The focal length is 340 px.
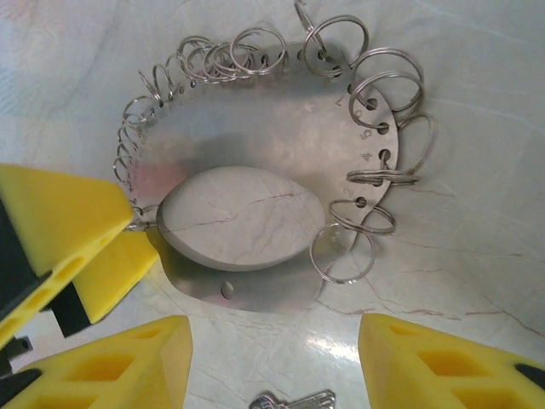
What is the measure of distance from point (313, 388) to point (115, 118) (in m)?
0.213

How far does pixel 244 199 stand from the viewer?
0.161 m

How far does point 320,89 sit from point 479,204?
70 millimetres

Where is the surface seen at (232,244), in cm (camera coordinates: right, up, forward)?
(-1.8, -1.9, 16.8)

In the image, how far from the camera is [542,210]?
0.294 feet

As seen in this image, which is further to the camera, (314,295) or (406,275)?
(314,295)

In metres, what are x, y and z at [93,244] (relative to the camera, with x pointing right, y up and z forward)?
(-0.052, -0.012, 0.099)

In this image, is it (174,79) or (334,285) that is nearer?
(334,285)

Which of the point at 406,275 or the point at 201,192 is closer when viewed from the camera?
the point at 406,275

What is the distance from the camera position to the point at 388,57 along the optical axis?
4.45 inches

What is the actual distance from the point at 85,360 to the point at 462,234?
10.6 cm

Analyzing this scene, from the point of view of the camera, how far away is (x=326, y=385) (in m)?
0.138

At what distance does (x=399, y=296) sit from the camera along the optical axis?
116 mm

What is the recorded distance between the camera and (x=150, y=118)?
0.209 m

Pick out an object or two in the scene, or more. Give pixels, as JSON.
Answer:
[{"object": "silvery key", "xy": [299, 404]}, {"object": "keyring", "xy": [280, 135]}]

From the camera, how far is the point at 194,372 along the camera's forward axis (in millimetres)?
197

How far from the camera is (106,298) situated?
19.7 cm

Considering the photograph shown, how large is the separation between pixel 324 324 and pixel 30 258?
10.5 centimetres
